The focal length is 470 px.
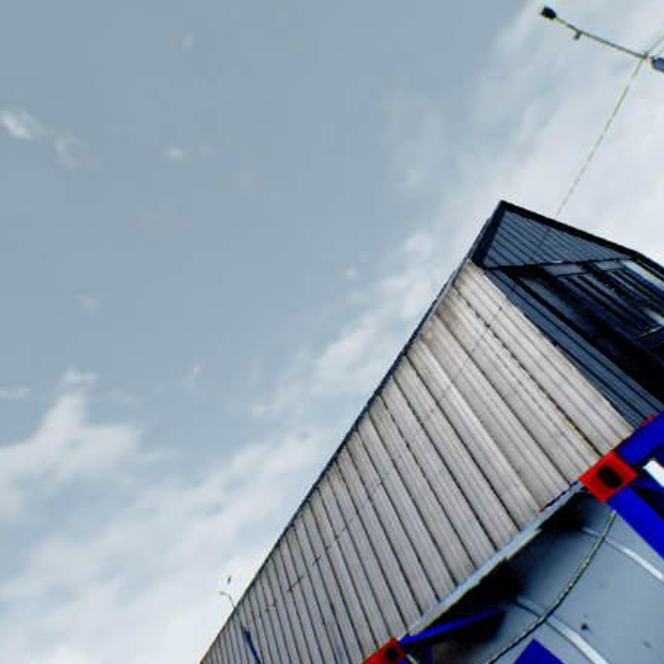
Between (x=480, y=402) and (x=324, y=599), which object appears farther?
(x=324, y=599)

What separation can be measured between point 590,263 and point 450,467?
52.4 ft

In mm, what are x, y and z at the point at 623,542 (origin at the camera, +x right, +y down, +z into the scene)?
(3397, 2417, 5596)

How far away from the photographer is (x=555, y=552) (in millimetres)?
5383

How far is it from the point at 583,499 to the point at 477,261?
14102mm

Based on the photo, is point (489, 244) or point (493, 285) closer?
point (493, 285)

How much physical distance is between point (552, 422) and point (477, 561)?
6658mm

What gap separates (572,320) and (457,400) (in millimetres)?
6690

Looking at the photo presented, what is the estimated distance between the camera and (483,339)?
18.8 metres

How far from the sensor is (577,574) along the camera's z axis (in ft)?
16.5

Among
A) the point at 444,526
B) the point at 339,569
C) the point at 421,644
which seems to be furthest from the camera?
the point at 339,569

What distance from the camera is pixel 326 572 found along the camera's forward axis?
28247 millimetres

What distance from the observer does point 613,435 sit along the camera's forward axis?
1454cm

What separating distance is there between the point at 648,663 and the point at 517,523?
14179mm

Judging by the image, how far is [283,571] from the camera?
108 feet

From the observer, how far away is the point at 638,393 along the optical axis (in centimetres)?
1687

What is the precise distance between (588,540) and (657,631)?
39.9 inches

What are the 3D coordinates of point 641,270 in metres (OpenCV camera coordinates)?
(21.38, -4.30, 31.81)

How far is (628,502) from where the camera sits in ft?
6.82

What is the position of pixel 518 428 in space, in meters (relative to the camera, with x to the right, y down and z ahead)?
(6.87, 3.47, 17.36)

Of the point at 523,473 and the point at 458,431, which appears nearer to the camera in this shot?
the point at 523,473

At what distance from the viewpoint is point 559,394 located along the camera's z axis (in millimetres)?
16022

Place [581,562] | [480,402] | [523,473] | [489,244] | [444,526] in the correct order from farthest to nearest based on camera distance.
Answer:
1. [489,244]
2. [444,526]
3. [480,402]
4. [523,473]
5. [581,562]
